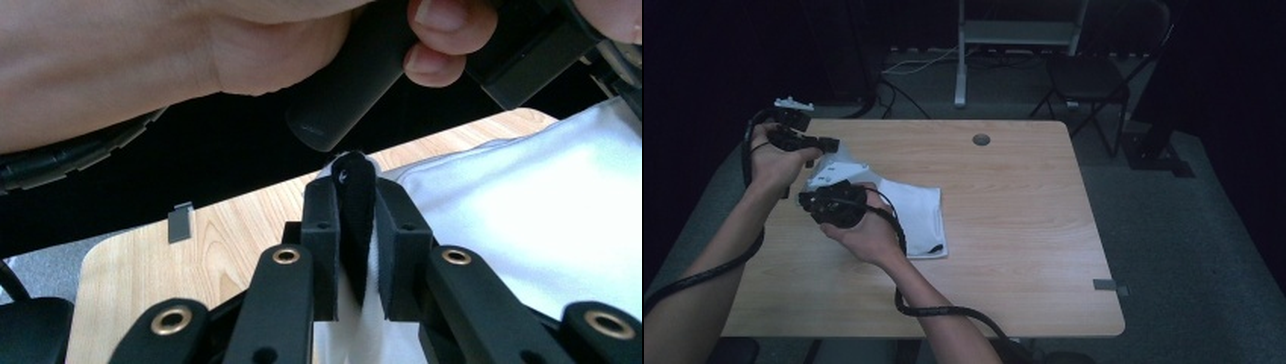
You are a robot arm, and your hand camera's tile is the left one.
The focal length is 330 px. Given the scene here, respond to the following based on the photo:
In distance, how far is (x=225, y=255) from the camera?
306 mm

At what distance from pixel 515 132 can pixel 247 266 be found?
382 millimetres

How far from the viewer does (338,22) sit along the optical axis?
0.259 feet

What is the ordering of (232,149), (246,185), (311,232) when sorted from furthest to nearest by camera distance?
(246,185), (232,149), (311,232)

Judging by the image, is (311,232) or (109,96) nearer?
(109,96)

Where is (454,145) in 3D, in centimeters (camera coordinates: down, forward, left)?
(-4.9, 42.2, -17.4)

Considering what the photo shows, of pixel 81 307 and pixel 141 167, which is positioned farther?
pixel 141 167

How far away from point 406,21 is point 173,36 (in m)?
0.06

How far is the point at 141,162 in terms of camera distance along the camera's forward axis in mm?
1012

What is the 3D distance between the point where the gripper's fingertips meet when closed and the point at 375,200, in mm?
12

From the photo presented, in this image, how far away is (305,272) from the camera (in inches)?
3.16

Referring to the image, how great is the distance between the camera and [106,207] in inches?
43.73

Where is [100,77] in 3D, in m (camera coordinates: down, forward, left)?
(-0.022, 0.067, 0.045)

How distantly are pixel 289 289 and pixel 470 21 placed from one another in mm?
75

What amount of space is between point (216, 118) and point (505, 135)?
2.516 ft

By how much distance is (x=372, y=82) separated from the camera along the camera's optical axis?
9.2 cm

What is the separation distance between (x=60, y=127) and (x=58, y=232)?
4.653ft

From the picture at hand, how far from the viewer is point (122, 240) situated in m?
0.33

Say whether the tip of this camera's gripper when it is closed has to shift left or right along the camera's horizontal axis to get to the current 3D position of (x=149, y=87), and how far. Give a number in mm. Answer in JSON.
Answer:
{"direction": "left", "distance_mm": 46}

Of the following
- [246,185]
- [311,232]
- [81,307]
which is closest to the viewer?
[311,232]

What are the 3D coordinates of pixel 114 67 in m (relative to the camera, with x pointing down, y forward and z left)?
(-0.023, 0.066, 0.042)

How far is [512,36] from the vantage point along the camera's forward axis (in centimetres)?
8.8

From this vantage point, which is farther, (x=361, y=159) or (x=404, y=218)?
(x=361, y=159)

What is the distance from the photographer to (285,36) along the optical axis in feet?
0.22

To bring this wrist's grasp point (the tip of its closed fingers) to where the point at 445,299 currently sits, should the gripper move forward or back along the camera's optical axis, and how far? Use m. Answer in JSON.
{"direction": "back", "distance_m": 0.037}

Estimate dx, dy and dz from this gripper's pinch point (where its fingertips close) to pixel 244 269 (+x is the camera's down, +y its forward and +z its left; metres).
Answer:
(0.069, 0.181, 0.076)

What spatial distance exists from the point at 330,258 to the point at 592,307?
0.06 metres
